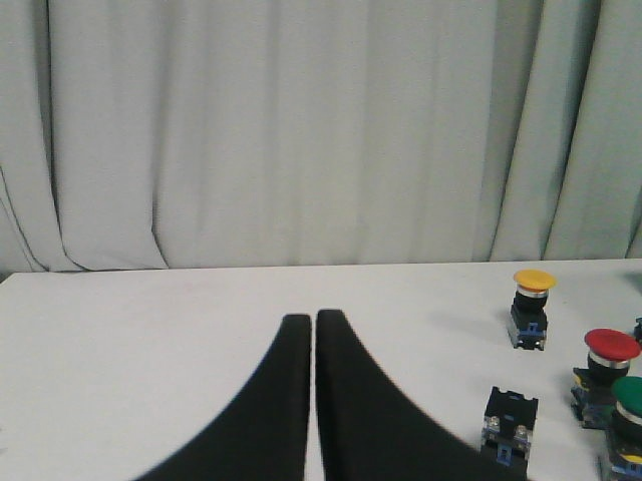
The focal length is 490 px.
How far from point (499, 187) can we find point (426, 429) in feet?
2.170

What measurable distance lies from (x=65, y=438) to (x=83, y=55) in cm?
39.3

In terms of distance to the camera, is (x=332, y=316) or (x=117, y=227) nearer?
(x=332, y=316)

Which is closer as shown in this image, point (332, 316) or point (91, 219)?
point (332, 316)

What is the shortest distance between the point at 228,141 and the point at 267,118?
56 millimetres

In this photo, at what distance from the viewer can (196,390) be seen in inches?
17.71

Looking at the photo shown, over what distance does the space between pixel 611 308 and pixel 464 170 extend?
0.783 feet

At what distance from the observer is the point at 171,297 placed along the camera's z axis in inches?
23.82

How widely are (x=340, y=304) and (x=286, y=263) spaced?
0.389 ft

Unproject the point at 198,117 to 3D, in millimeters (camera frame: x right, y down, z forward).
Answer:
(-148, -124, 599)

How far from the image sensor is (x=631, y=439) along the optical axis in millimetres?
338

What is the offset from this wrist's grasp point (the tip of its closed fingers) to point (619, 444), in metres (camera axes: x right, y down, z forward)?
(0.205, 0.121, 0.225)

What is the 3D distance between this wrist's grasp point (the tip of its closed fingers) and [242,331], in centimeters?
44.0

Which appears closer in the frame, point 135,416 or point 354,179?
point 135,416

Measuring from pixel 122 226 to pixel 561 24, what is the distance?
0.596m

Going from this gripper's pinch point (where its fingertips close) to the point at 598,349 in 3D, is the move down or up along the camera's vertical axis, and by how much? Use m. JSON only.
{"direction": "down", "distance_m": 0.068}

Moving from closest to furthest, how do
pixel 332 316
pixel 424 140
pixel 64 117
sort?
pixel 332 316
pixel 64 117
pixel 424 140

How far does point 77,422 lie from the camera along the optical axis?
16.21 inches

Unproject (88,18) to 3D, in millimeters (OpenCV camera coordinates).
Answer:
(-251, -219, 542)

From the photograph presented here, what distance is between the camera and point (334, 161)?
0.638 metres

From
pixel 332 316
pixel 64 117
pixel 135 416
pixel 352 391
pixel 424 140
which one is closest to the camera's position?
pixel 352 391

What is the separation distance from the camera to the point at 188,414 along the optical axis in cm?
42.1

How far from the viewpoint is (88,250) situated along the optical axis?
0.635 meters

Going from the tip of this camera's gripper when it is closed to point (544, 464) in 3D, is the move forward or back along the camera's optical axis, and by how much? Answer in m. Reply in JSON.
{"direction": "forward", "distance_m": 0.261}

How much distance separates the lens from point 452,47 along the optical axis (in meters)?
0.607

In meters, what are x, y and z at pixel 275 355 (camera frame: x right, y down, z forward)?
(-0.008, 0.025, 0.092)

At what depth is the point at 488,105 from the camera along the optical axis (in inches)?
25.11
